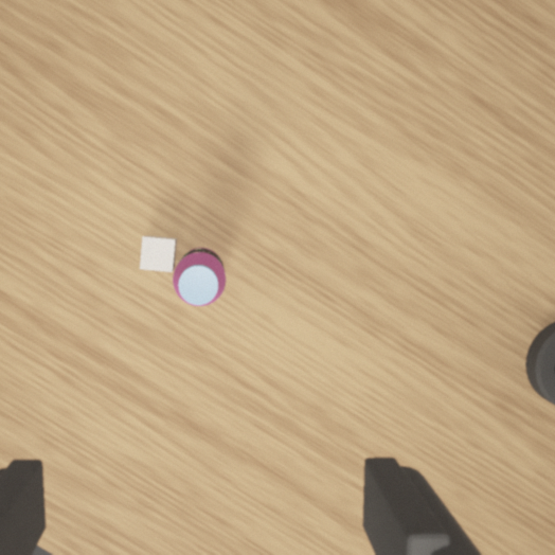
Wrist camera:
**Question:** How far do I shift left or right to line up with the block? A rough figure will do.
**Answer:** 0.05 m to the left

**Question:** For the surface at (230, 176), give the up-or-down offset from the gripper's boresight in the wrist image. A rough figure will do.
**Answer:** 0.09 m up

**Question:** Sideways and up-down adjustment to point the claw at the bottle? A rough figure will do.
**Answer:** 0.01 m to the left; 0.01 m up

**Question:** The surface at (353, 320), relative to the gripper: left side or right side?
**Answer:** right

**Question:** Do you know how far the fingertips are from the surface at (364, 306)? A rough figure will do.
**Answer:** approx. 0.44 m

